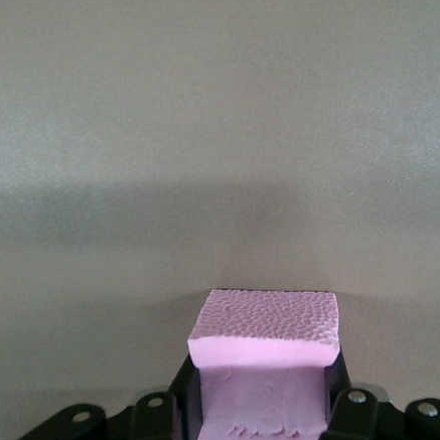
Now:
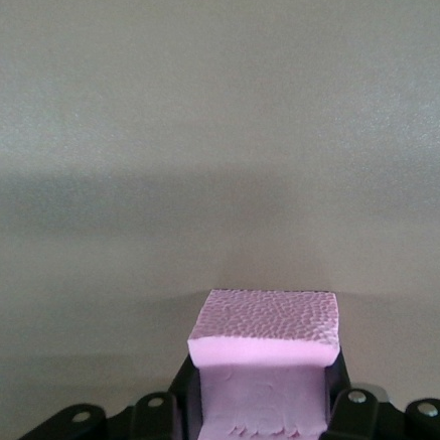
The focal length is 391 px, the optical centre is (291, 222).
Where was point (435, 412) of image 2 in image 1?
on the gripper
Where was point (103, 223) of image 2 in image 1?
[107, 232]
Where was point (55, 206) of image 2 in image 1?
[59, 217]
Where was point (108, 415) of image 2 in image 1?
on the gripper
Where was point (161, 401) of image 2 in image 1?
on the gripper
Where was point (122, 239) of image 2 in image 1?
[126, 248]
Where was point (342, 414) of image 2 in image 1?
on the gripper
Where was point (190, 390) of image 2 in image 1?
on the gripper
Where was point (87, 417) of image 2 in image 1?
on the gripper
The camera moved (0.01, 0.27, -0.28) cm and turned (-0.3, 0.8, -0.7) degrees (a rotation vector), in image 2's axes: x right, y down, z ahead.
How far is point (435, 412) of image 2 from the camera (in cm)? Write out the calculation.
Same point in image 1: it moves with the camera, so can't triangulate
Depth: about 10.4 cm
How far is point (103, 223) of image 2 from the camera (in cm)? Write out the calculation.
Same point in image 1: (107, 232)
Lens distortion: small
Without the rotation = (107, 232) rotated by (0.3, -0.8, 0.7) degrees = (100, 228)
Disparity in y = 228 - 223 = 5 px, too small to triangulate
Depth: about 18.8 cm
